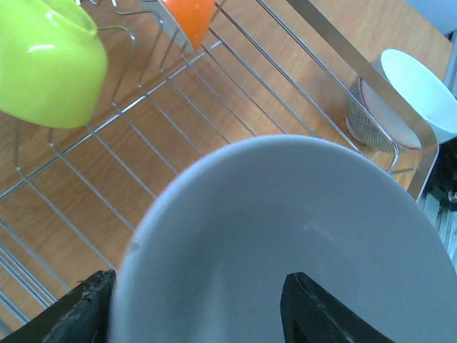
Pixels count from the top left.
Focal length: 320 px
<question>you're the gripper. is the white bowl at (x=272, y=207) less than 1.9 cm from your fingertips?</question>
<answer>No.</answer>
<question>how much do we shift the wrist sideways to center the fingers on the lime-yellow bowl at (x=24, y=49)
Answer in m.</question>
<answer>Left 0.091 m.</answer>
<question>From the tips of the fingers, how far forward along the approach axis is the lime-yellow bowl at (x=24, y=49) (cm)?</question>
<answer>9.9 cm.</answer>
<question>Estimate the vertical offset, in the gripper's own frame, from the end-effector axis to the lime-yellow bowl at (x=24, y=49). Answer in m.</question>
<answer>Up 0.061 m.</answer>
